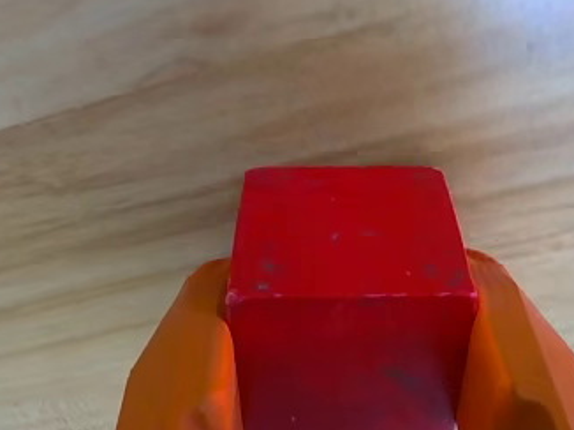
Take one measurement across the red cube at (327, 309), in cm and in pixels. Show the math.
Actual span ≈ 4.0 cm
Edge pixels: (228, 309), (476, 309)
Span in pixels = 476 - 228 = 248 px
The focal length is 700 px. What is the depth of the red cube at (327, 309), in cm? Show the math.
Depth = focal length * actual span / span in pixels = 700 * 4.0 / 248 = 11.3 cm
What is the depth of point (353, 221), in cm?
12.4
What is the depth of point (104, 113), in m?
0.145
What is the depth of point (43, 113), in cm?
14.6
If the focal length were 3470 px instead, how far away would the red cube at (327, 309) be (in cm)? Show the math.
Depth = focal length * actual span / span in pixels = 3470 * 4.0 / 248 = 56.0 cm
